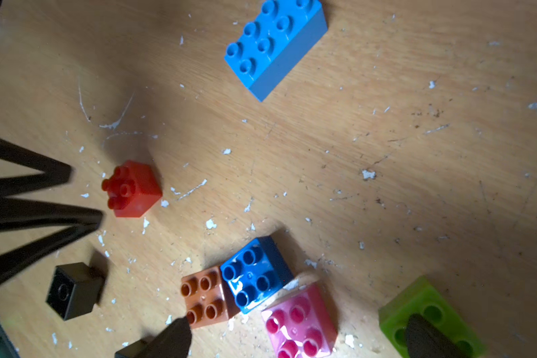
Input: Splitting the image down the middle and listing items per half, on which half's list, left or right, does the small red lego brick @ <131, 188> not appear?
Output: Right.
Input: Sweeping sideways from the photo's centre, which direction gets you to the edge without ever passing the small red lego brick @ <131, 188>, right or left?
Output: Right.
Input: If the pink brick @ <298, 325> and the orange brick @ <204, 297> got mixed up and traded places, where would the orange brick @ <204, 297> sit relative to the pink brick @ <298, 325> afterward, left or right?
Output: Right.
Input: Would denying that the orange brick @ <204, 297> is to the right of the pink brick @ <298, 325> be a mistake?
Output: No.
